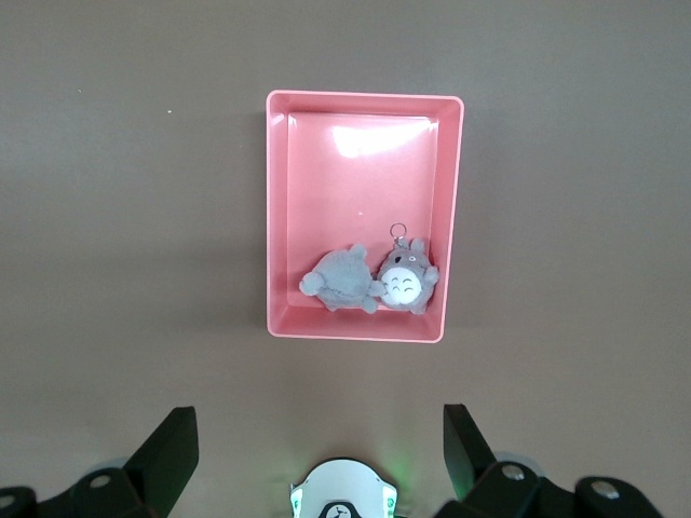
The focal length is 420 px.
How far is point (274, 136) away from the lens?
54.3 cm

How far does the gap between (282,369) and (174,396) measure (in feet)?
0.64

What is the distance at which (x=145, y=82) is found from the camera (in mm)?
595

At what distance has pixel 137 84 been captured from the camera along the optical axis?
23.47 inches

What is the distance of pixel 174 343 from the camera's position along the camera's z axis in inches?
26.97

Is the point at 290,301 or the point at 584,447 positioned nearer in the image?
the point at 290,301

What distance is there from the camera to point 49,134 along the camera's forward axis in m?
0.61

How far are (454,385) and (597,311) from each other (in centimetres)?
25.6

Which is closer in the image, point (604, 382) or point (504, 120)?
point (504, 120)

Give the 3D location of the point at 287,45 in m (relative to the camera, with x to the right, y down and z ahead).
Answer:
(-0.084, -0.301, 0.580)

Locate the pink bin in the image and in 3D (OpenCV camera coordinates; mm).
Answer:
(278, 216), at (-98, -62, 585)

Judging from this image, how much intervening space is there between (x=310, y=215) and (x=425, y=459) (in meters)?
0.47

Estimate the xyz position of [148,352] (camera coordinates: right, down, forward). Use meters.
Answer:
(-0.331, 0.152, 0.690)

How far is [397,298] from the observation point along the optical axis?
593 mm

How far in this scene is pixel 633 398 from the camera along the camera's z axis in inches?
27.08

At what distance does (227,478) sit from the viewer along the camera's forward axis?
74.3 cm

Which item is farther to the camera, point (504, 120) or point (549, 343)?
point (549, 343)

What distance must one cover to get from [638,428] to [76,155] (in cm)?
100.5
